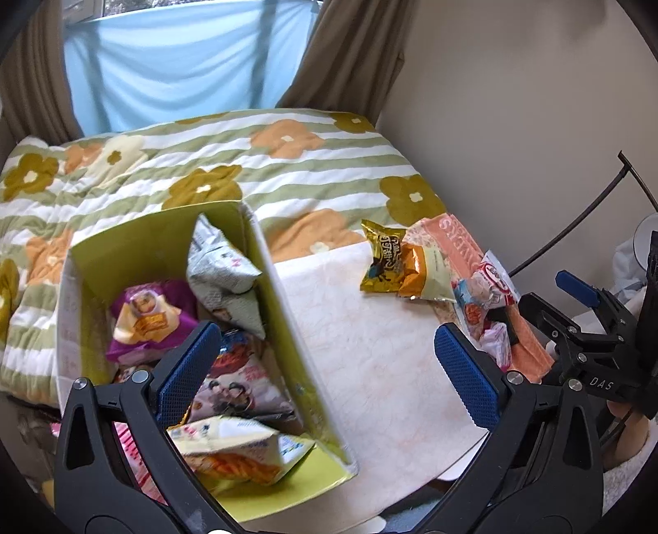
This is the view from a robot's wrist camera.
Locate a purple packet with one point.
(x=147, y=316)
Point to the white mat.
(x=369, y=361)
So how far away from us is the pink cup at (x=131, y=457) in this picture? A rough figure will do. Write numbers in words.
Can't see any pink cup.
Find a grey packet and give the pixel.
(x=222, y=272)
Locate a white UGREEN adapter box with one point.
White UGREEN adapter box not found.
